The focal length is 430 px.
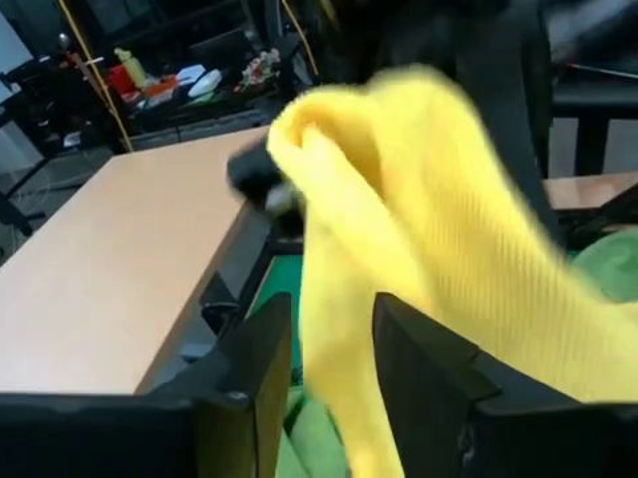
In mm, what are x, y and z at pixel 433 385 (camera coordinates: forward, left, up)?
(73, -19, -24)

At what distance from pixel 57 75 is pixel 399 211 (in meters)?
2.598

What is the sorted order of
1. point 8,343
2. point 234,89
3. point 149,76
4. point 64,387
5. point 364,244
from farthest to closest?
point 149,76 → point 234,89 → point 8,343 → point 64,387 → point 364,244

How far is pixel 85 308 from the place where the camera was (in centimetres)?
88.4

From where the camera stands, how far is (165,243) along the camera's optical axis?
3.234ft

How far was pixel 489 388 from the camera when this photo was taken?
0.208ft

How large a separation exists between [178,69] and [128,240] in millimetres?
1805

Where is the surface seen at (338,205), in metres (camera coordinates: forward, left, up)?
(0.129, -0.005, 0.010)

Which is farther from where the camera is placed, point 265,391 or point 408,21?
point 408,21

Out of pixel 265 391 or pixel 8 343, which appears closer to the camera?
pixel 265 391

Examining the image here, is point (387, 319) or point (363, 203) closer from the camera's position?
point (387, 319)

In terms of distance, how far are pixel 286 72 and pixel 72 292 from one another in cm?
158.7

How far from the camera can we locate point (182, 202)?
3.671 feet

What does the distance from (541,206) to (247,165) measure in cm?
11.5

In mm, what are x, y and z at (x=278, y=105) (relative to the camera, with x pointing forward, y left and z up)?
(2099, 203, 654)

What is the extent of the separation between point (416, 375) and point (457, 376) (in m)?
0.014

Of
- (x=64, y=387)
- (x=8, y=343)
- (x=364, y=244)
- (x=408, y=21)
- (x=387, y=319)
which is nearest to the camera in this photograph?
(x=387, y=319)

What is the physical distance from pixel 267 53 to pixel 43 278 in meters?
1.670

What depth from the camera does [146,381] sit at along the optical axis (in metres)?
0.693

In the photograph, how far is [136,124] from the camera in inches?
89.35

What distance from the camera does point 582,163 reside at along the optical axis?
0.895m

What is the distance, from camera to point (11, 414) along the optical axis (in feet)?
0.109

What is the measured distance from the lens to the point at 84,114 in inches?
89.35
